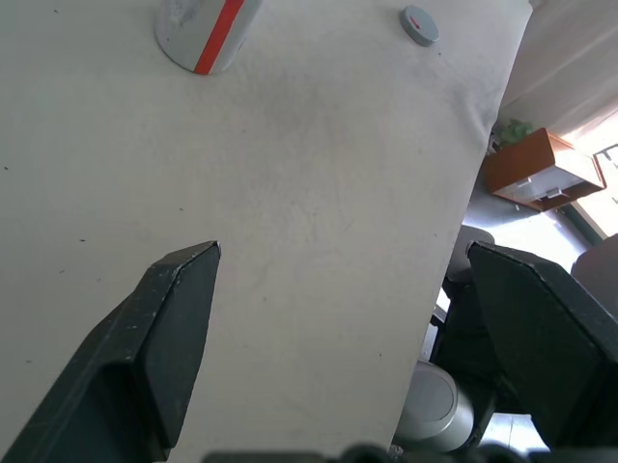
Which object, the spot at pixel column 562, row 434 or the spot at pixel column 343, row 81, has more distance to the camera?
(a) the spot at pixel column 343, row 81 (b) the spot at pixel column 562, row 434
Answer: (a) the spot at pixel column 343, row 81
Which object, the spot at pixel column 481, row 36 or the spot at pixel column 61, row 101, has more distance to the camera?
(a) the spot at pixel column 61, row 101 (b) the spot at pixel column 481, row 36
Answer: (b) the spot at pixel column 481, row 36
Could you estimate how far the spot at pixel column 171, row 219 is from the camera?
(a) 19.4 centimetres (b) 9.4 centimetres
Answer: (a) 19.4 centimetres
Camera-to-spot at pixel column 4, row 21 range?
(a) 10.0 centimetres (b) 5.5 centimetres (c) 18.1 centimetres (d) 32.7 centimetres
Answer: (c) 18.1 centimetres
